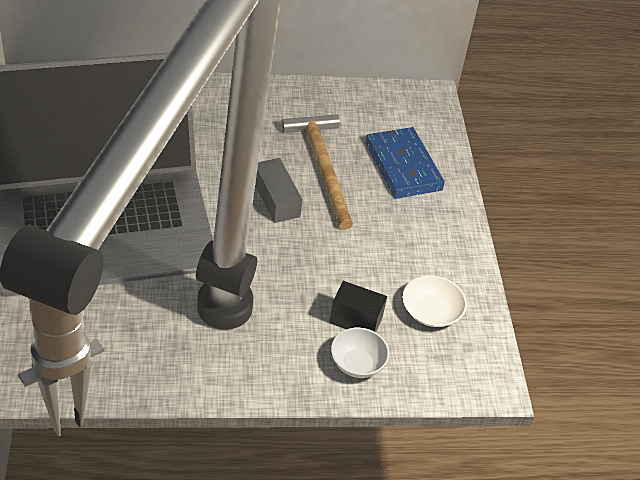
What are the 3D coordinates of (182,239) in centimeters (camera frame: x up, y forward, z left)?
(0.1, 180.4, 23.6)

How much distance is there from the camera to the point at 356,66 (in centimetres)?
214.8

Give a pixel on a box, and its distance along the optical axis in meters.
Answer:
[357, 307], 1.678 meters

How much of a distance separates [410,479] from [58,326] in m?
1.340

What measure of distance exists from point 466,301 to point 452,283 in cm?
4.3

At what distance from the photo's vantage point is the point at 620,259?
2.746 metres

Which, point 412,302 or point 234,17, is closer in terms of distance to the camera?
point 234,17

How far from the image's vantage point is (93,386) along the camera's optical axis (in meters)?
1.600

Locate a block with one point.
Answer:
(278, 190)

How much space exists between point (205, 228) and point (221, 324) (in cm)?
21.6

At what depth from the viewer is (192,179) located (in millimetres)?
1905

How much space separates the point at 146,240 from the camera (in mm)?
1795

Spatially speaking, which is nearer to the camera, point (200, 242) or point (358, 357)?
point (358, 357)

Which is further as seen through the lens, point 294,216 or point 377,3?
point 377,3

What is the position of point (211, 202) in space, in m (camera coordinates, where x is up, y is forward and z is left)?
(0.067, 1.887, 0.195)

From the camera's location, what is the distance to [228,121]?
1.464 m

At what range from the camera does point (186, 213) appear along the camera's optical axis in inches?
72.69

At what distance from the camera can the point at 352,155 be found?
6.584 ft

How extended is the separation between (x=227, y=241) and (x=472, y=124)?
5.322 feet
